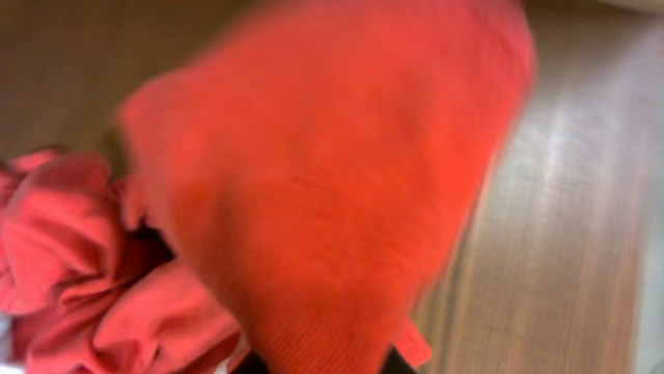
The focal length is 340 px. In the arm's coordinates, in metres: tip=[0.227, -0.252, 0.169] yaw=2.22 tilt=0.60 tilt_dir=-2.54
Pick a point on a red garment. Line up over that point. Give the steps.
Red garment: at (316, 140)
Spot straight below the gripper: (322, 265)
Offset right in the picture ≈ -0.005 m
Offset up in the picture ≈ 0.098 m
Picture right, in the arm's axes = (cos(yaw), sin(yaw)) = (cos(2.22), sin(2.22)) = (-0.605, 0.797)
Picture up, in the arm's axes = (-sin(yaw), cos(yaw)) = (-0.797, -0.605)
Move = offset right · picture right + offset up · picture up = -0.005 · (-0.605, 0.797) + 0.098 · (-0.797, -0.605) = (-0.075, -0.063) m
Goal = tip + move = (0.227, -0.252) + (-0.075, -0.063) = (0.152, -0.315) m
Distance to move = √((-0.075)² + (-0.063)²) = 0.098 m
Lined up already (within 0.02 m)? 0.098 ≥ 0.02, so no
